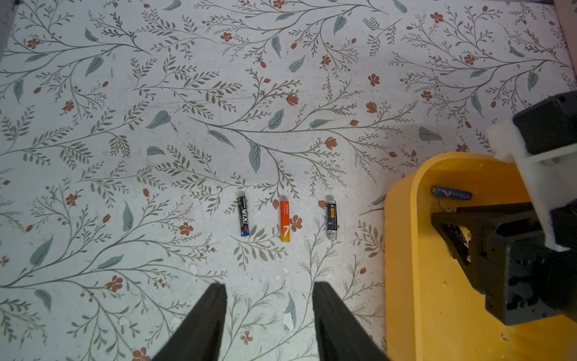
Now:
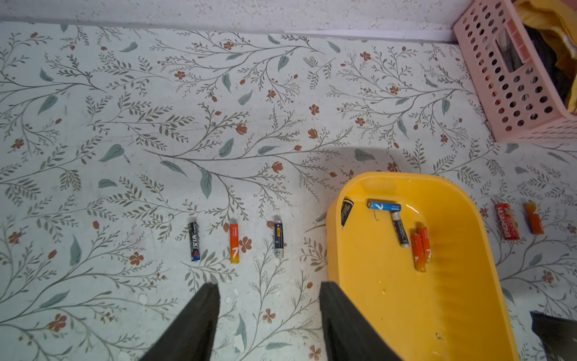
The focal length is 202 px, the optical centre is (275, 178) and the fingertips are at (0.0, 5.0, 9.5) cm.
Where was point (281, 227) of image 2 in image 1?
[335, 208]
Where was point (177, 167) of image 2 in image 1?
[224, 138]
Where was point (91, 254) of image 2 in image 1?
[142, 221]
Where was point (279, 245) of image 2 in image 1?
[333, 227]
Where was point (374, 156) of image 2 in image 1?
[441, 136]
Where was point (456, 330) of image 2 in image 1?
[526, 333]
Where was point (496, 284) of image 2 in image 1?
out of view
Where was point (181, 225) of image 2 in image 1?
[230, 198]
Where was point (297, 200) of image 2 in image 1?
[352, 180]
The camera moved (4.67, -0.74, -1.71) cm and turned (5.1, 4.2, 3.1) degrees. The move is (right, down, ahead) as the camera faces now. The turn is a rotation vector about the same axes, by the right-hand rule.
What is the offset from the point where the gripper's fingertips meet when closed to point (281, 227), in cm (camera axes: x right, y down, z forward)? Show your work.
In image 1: (335, 208)
Lens distortion: small
Corrected for the turn = (335, 208) rotated by (-5.1, -4.2, -3.1) degrees = (322, 223)
Disparity in x = 322 - 281 = 41 px
Pixels from centre = 322 - 275 = 47 px
Depth = (focal length * move right - pixels from centre * move ahead) / disparity = (202 * 4.67 - 47 * (-1.71)) / 41 = (943.34 - (-80.37)) / 41 = 1023.71 / 41 = 25.0 cm
Right of the camera ~ 0.8 cm
Down from the camera ~ 5.6 cm
From the fingertips = (right, down, depth) - fingertips = (0.8, 5.6, 25.0) - (0.0, 5.0, 9.5) = (0.8, 0.6, 15.5) cm
Would the fingertips close on that exact spot? no
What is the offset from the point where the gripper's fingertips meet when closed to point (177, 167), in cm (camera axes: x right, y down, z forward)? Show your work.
In image 1: (224, 138)
Lens distortion: small
Corrected for the turn = (224, 138) rotated by (-5.1, -4.2, -3.1) degrees = (207, 159)
Disparity in x = 207 - 177 = 30 px
Pixels from centre = 207 - 275 = -68 px
Depth = (focal length * move right - pixels from centre * move ahead) / disparity = (202 * 4.67 - (-68) * (-1.71)) / 30 = (943.34 - 116.28) / 30 = 827.06 / 30 = 27.6 cm
Right of the camera = (x - centre x) * depth / focal length = (177 - 275) * 27.6 / 202 = -13.4 cm
Down from the camera = (y - centre y) * depth / focal length = (167 - 178) * 27.6 / 202 = -1.5 cm
From the fingertips = (right, down, depth) - fingertips = (-13.4, -1.5, 27.6) - (0.0, 5.0, 9.5) = (-13.4, -6.5, 18.1) cm
Would the fingertips close on that exact spot? no
